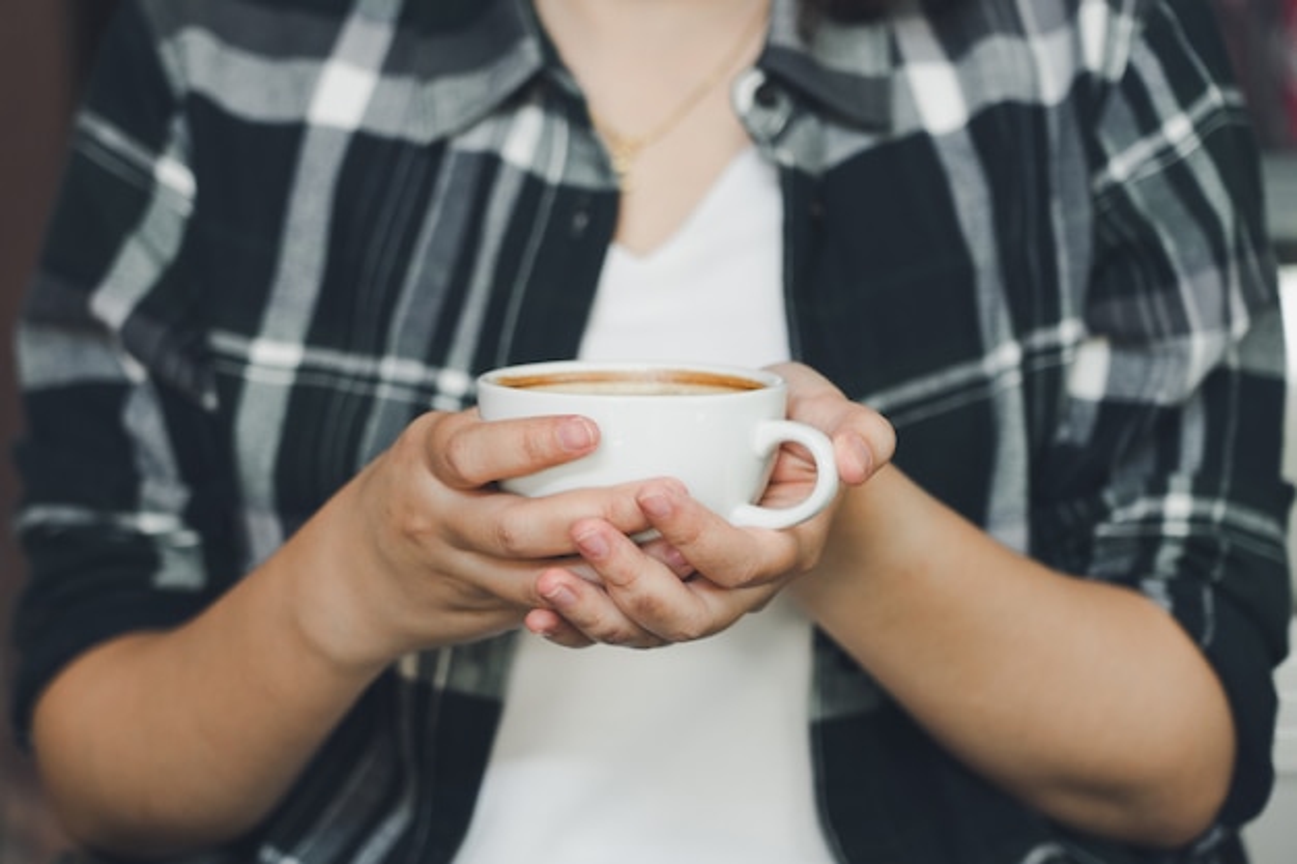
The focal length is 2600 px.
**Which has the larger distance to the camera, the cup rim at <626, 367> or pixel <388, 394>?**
pixel <388, 394>

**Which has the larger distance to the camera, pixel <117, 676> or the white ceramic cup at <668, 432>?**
pixel <117, 676>

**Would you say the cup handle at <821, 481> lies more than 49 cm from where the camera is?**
yes

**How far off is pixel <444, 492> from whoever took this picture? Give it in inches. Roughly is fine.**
34

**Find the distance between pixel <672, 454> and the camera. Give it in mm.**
807

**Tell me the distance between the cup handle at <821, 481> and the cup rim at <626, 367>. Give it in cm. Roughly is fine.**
8

